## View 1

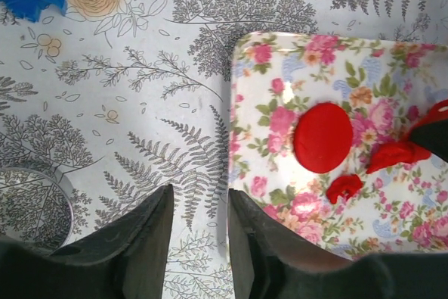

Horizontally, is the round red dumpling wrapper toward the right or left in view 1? Right.
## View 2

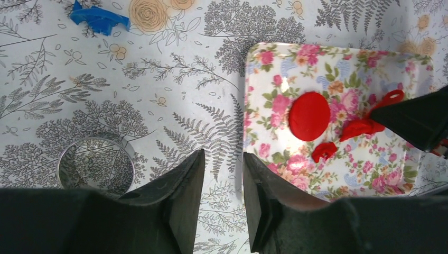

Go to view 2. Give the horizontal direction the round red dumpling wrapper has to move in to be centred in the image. Left.
